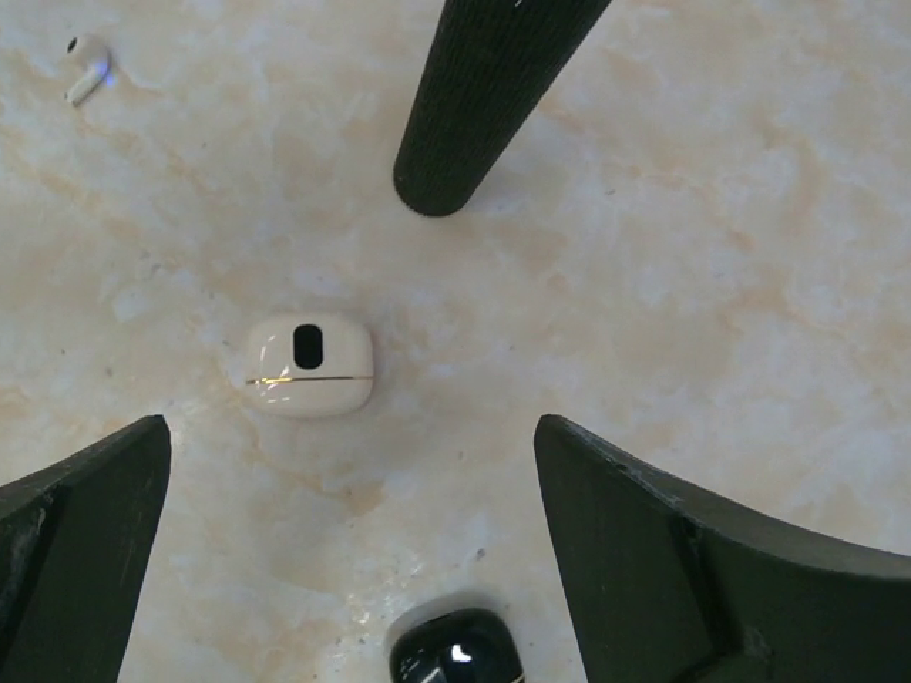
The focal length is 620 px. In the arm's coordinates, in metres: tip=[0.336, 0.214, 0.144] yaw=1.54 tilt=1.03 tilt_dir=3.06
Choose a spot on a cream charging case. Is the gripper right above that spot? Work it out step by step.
Cream charging case: pixel (308, 349)
Where the gripper would land: (331, 435)
Gap right in the image ≈ -0.011 m
Gap up in the image ≈ 0.035 m
Image right, in the arm's axes = (cos(yaw), sin(yaw)) = (cos(1.54), sin(1.54)) = (0.031, 1.000)
Image up, in the arm's axes = (-sin(yaw), cos(yaw)) = (-1.000, 0.031)
Move = gap right × image right + gap up × image up = -0.011 × (0.031, 1.000) + 0.035 × (-1.000, 0.031) = (-0.035, -0.010) m
New position = tip + move = (0.336, 0.214) + (-0.035, -0.010) = (0.301, 0.204) m
Distance to move = √((-0.035)² + (-0.010)²) = 0.036 m
Lined up (within 0.02 m)? 0.036 ≥ 0.02, so no
